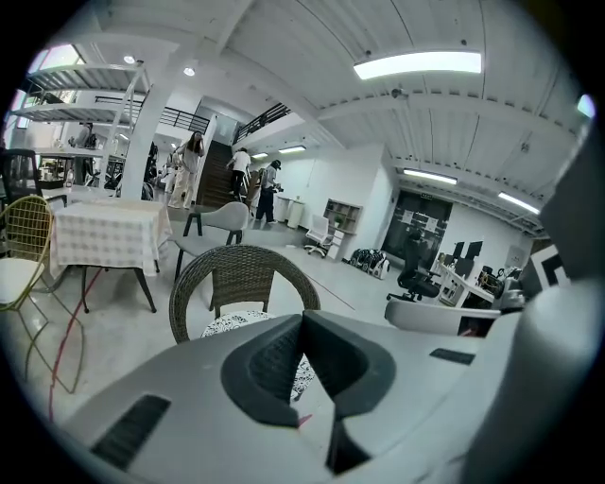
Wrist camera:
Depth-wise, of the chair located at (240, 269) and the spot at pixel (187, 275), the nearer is the spot at pixel (187, 275).
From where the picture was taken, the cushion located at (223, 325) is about 0.5 m away.
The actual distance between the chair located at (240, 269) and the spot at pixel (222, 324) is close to 0.2 m.
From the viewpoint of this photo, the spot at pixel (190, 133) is 4.2 m away.
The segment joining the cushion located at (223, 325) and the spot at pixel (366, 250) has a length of 3.2 m.
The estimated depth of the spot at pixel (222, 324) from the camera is 0.5 m.
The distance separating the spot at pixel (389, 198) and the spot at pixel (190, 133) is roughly 7.9 m.
